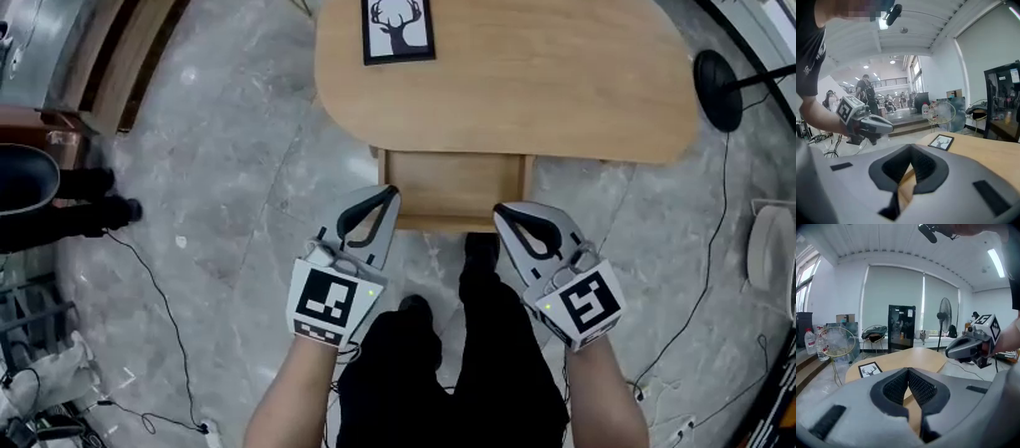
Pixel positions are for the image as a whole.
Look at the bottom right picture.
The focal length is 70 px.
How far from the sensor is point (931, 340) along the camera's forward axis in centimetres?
199.5

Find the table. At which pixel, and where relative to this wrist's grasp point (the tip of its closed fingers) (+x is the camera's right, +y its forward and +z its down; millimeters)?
(916, 355), offset (88, 639, 181)

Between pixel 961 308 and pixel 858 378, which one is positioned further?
pixel 961 308

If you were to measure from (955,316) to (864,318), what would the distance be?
128.89 inches

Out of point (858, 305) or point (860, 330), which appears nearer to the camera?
point (858, 305)

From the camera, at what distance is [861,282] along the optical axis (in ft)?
3.872

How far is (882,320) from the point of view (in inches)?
66.70

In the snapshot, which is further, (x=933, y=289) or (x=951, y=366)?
(x=933, y=289)

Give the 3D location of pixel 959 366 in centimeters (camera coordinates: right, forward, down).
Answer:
(116.3, 120.1, 68.0)

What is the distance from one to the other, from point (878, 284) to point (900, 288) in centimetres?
62.7

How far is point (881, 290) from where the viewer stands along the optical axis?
152.2cm

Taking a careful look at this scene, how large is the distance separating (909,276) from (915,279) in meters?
0.208

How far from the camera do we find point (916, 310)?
6.254ft

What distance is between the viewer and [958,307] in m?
2.341

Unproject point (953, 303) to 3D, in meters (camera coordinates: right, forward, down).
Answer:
(1.885, 2.239, -1.339)

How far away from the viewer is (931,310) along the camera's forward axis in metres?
2.032

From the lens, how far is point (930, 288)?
1.864 metres

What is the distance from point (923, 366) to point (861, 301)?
6.551 feet
